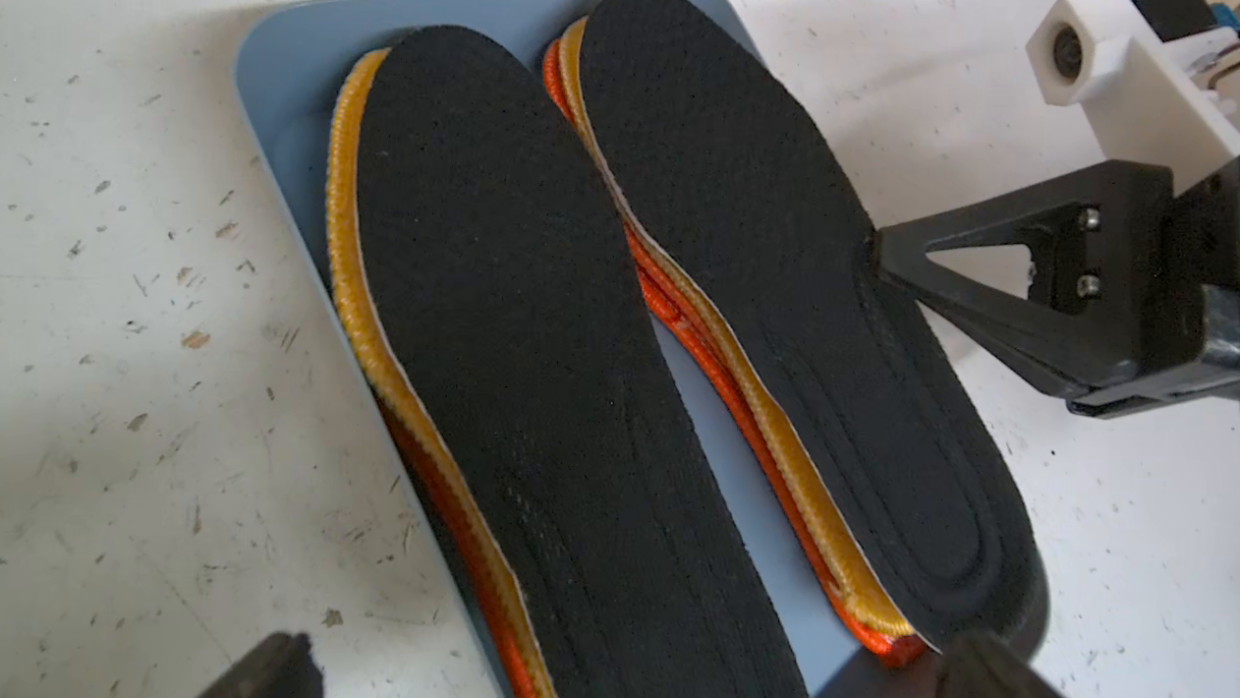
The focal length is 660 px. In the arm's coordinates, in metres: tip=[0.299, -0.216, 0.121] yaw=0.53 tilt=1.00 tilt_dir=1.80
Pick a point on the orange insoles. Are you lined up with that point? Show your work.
Orange insoles: at (876, 634)
Spot straight below the gripper: (467, 658)
Gap right in the picture: about 0.137 m
Gap up in the picture: about 0.007 m
Picture right, in the arm's axes = (cos(yaw), sin(yaw)) = (cos(0.53), sin(0.53)) = (0.863, 0.506)
Picture up, in the arm's axes = (-sin(yaw), cos(yaw)) = (-0.506, 0.863)
Move = gap right * picture right + gap up * picture up = 0.137 * (0.863, 0.506) + 0.007 * (-0.506, 0.863) = (0.115, 0.075) m
Target = tip + move = (0.299, -0.216) + (0.115, 0.075) = (0.414, -0.141) m
Length of the move = sqrt(0.115^2 + 0.075^2) = 0.137 m
Lined up (within 0.02 m)? 0.137 >= 0.02, so no
